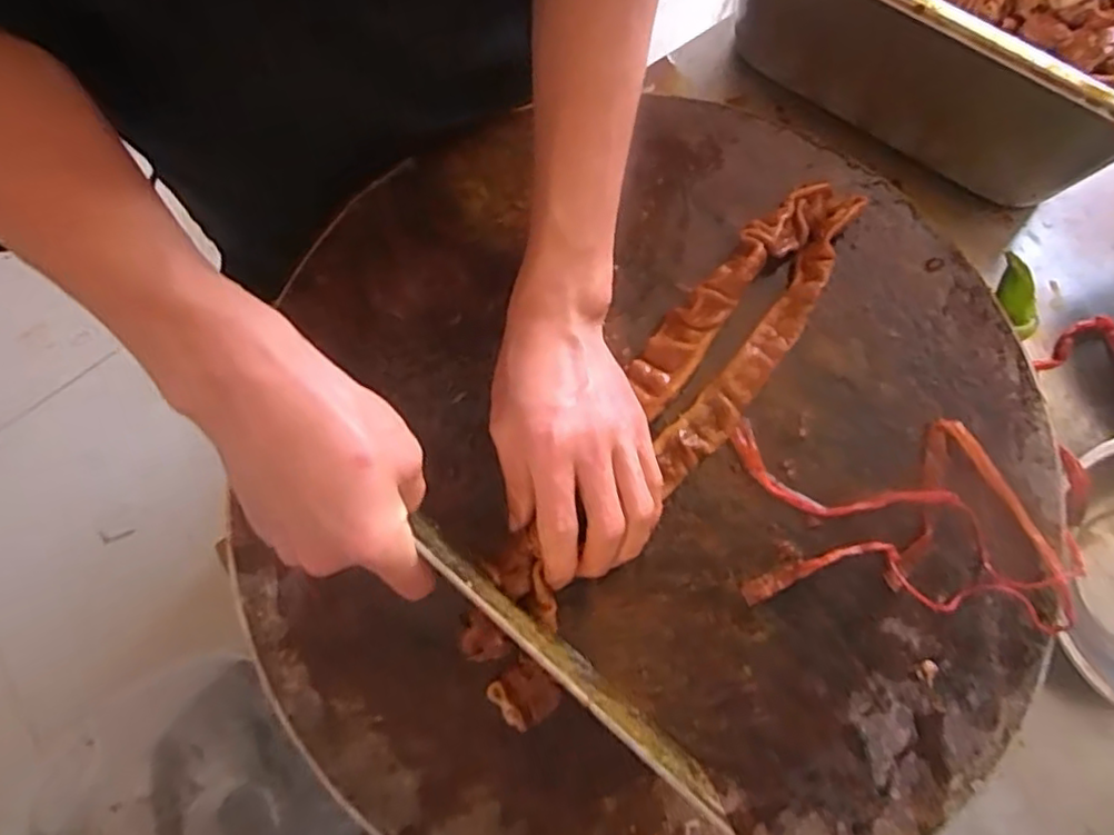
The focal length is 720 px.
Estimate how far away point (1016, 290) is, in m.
0.466
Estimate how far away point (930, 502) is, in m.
0.382
